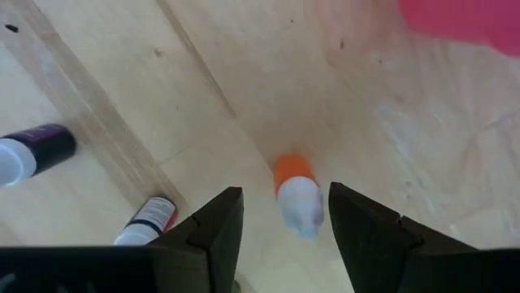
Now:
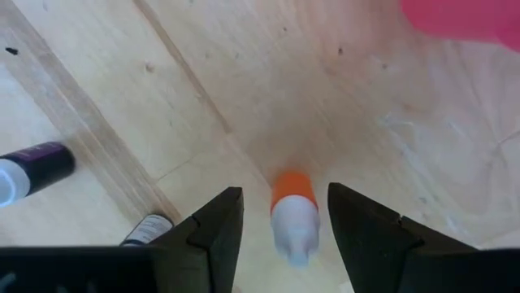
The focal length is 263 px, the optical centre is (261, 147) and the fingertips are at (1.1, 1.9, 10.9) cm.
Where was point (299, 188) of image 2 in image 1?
[301, 171]
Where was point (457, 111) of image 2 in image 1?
[441, 104]
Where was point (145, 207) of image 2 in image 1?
[148, 190]
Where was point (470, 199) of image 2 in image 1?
[448, 183]
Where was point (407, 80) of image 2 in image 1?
[400, 75]
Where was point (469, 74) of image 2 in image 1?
[453, 71]
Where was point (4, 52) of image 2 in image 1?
[4, 29]
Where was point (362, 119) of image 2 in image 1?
[359, 109]
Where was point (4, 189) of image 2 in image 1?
[12, 168]
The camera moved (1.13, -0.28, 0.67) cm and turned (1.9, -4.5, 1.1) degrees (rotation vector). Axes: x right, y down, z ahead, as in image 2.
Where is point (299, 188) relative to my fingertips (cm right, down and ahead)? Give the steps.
Same point in image 1: (301, 171)
Lens distortion: small
With the camera's turn undone = (301, 171) rotated by (-1.9, 4.5, -1.1) degrees = (323, 179)
Shift in x = 323 - 299 = 24 px
Pixels from centre = 323 - 261 = 62 px
Depth = (focal length × move right - pixels from centre × move ahead) / shift = (263 × 1.13 - 62 × 0.67) / 24 = (297.19 - 41.54) / 24 = 255.65 / 24 = 10.7 cm
Right of the camera = (x - centre x) × depth / focal length = (299 - 261) × 10.7 / 263 = 1.5 cm
Down from the camera = (y - centre y) × depth / focal length = (188 - 147) × 10.7 / 263 = 1.7 cm
From the fingertips = (right, down, depth) - fingertips = (1.5, 1.7, 10.7) - (1.1, 1.9, 10.9) = (0.4, -0.2, -0.2) cm
If I closed now, would that point be between the fingertips? yes
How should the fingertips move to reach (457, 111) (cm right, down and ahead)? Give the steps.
Same point in image 1: (441, 104)
Lens distortion: small
With the camera's turn undone = (441, 104) rotated by (-1.9, 4.5, -1.1) degrees = (471, 107)
Shift in x = 471 - 457 = 14 px
Pixels from centre = 471 - 261 = 210 px
Depth = (focal length × move right - pixels from centre × move ahead) / shift = (263 × 1.13 - 210 × 0.67) / 14 = (297.19 - 140.7) / 14 = 156.49 / 14 = 11.2 cm
Right of the camera ≈ 8.5 cm
Down from the camera ≈ -1.6 cm
From the fingertips = (right, down, depth) - fingertips = (8.5, -1.6, 11.2) - (1.1, 1.9, 10.9) = (7.4, -3.5, 0.3) cm
If I closed now, would that point be between the fingertips? no
